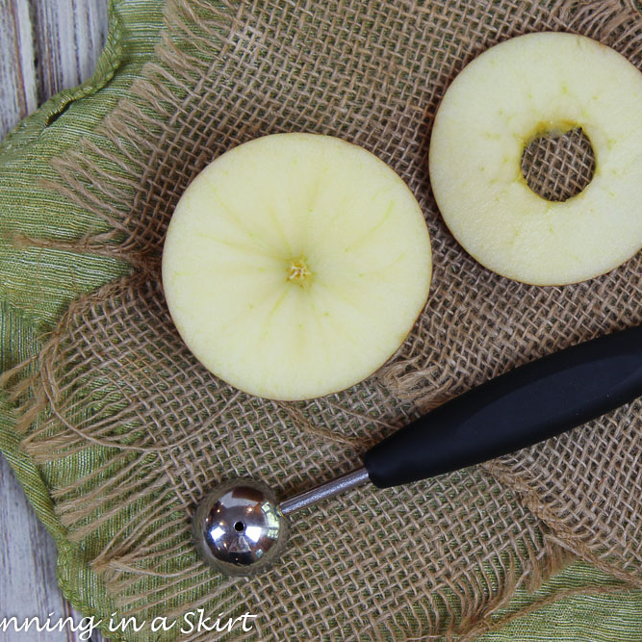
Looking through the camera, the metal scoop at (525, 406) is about 27.9 cm away.
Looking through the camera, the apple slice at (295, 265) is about 26.5 cm away.
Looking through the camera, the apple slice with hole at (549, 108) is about 28.1 cm away.
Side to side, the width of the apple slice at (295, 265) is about 7.3 cm.
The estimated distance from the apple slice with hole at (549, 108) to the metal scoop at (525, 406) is 8.4 cm.
